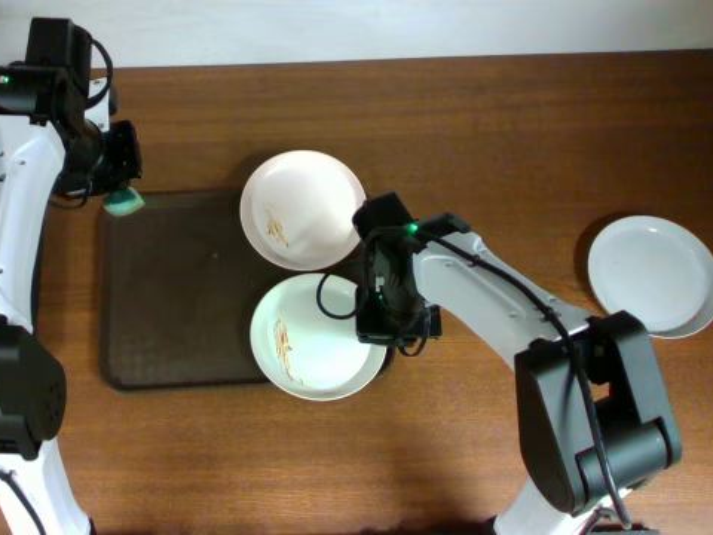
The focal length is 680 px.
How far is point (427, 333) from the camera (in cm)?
80.6
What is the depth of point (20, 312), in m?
0.50
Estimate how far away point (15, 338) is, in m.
0.47
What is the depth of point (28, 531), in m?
0.62
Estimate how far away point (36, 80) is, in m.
0.56
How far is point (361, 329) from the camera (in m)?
0.81
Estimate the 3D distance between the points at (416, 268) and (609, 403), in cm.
20.5
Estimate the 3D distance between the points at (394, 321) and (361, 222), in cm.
12.1
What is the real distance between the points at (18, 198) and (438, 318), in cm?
50.9
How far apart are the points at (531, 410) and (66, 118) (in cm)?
43.6
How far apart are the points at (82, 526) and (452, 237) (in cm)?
46.2
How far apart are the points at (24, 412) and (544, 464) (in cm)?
38.2
